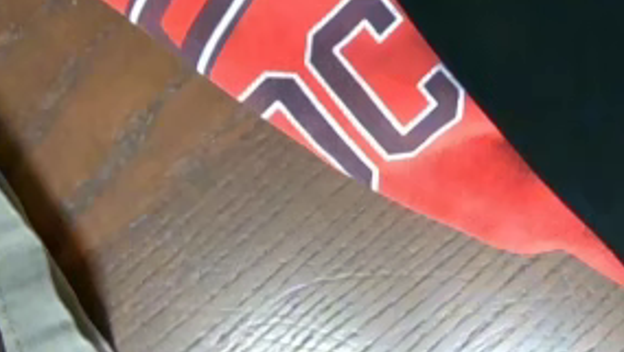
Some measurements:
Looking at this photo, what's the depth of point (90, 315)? The camera is 229 mm from point (90, 315).
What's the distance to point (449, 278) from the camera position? Approximately 224 mm.
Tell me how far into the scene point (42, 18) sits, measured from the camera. About 210 mm.
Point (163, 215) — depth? Estimated at 222 mm.
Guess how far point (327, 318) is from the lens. About 228 mm.
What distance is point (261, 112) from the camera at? 206 mm, roughly.
